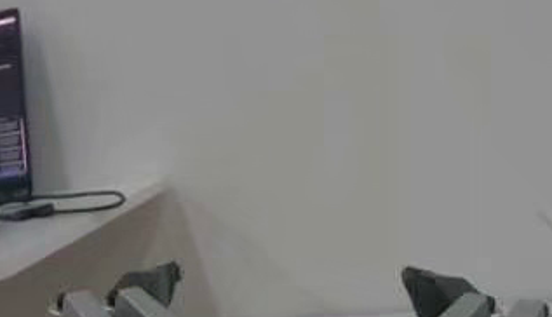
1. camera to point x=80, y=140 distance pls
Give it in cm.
79 cm
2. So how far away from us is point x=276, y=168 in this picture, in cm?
74 cm
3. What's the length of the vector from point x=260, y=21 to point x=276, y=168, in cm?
19 cm
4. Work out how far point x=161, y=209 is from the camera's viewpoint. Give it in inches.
31 in
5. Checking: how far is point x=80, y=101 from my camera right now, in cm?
79 cm
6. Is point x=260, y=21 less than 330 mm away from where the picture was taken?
No
